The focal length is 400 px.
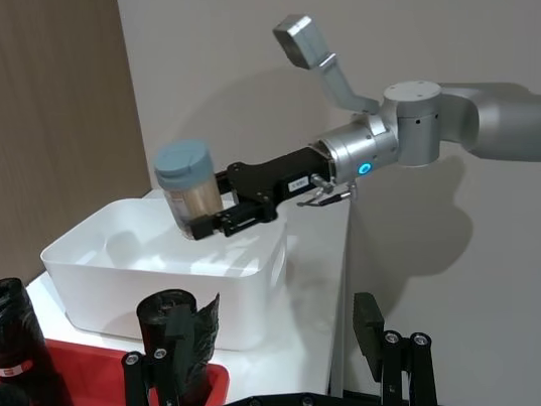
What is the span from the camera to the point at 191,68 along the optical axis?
840 mm

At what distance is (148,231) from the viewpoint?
65.8cm

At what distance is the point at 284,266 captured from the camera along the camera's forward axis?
1.999 ft

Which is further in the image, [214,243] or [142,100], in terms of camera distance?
[142,100]

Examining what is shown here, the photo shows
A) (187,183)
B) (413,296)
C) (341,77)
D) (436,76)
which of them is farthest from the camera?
(413,296)

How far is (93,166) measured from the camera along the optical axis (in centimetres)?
78.0

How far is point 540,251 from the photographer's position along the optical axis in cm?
86.9

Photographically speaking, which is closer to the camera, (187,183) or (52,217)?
(187,183)

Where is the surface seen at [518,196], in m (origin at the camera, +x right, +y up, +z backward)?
(0.510, 0.013, -0.831)

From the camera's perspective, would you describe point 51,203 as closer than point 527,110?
No

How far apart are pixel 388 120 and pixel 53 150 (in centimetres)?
57.0

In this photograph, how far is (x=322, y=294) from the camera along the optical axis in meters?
0.59

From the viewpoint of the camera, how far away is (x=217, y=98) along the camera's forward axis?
0.86 metres

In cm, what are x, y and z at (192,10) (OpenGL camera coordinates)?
(-15.9, 39.4, -78.5)

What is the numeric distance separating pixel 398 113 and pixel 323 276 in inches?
12.39

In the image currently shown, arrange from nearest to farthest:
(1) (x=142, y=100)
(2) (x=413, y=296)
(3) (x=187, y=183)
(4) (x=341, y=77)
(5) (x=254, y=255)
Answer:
(3) (x=187, y=183), (4) (x=341, y=77), (5) (x=254, y=255), (1) (x=142, y=100), (2) (x=413, y=296)

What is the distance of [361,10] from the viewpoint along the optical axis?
723mm

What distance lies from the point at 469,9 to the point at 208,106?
21.16 inches

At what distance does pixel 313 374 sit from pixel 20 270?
0.49m

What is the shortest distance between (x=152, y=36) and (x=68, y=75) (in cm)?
21.6

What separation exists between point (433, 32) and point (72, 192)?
73.1cm

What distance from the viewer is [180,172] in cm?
32.3

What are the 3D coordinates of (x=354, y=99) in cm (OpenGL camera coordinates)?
(8.0, 10.0, -38.1)
